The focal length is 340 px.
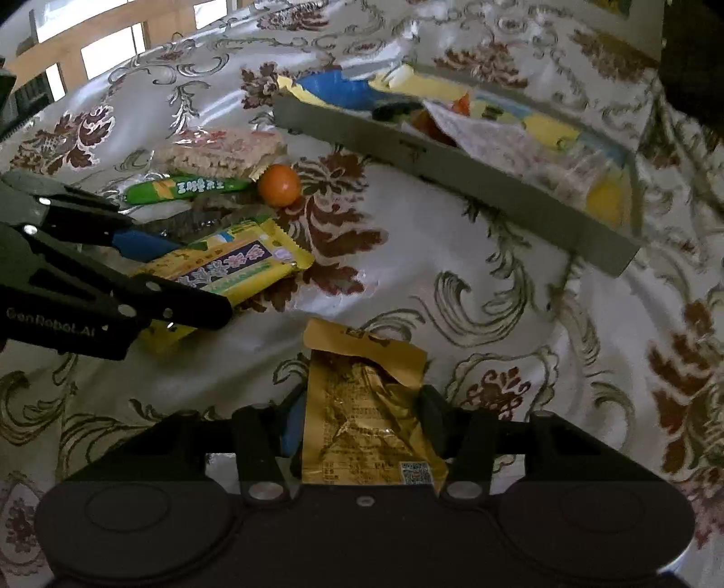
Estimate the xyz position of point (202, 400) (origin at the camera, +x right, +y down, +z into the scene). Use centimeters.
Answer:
(-8.1, 4.4, 15.0)

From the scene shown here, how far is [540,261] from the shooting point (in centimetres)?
21.8

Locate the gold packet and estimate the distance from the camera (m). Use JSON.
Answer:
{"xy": [362, 425], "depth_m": 0.128}

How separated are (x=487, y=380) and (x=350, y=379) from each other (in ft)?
0.21

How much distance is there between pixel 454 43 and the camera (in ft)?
1.44

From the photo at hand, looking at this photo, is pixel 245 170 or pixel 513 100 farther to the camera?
pixel 513 100

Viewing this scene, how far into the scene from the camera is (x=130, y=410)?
0.443ft

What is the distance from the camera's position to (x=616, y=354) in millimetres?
169

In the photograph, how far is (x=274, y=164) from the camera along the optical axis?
22.8 cm

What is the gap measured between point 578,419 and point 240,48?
555 millimetres

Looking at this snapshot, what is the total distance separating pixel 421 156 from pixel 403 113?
135 millimetres

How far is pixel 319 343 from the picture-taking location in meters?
0.15

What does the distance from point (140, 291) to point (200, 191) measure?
0.15 m

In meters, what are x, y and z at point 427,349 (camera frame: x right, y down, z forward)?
(0.034, 0.020, 0.183)

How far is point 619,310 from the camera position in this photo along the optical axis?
0.612 feet

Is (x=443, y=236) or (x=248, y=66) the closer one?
(x=443, y=236)

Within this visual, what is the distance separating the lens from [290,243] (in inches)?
7.87

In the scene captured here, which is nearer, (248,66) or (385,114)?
(385,114)
